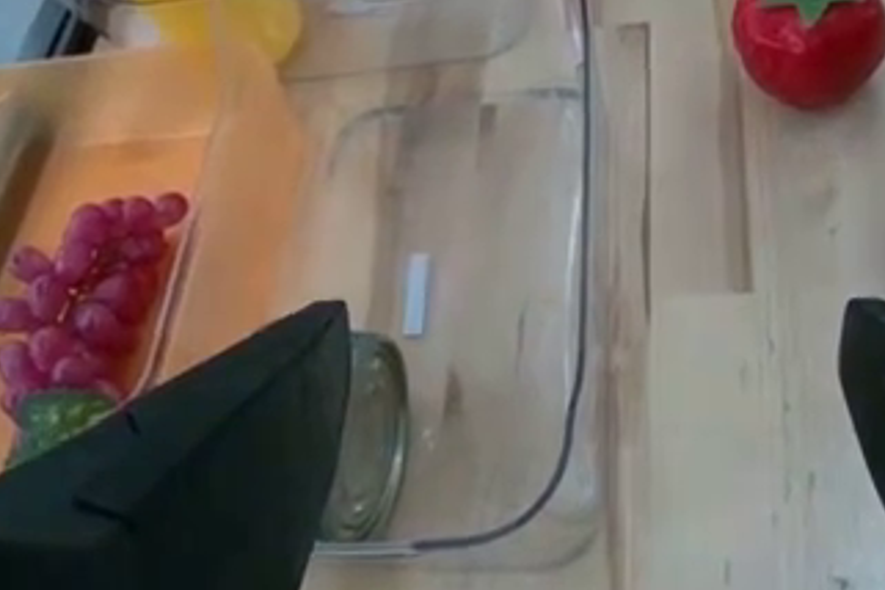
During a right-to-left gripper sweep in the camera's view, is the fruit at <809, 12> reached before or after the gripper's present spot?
Before
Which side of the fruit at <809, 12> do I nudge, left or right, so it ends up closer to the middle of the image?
Right
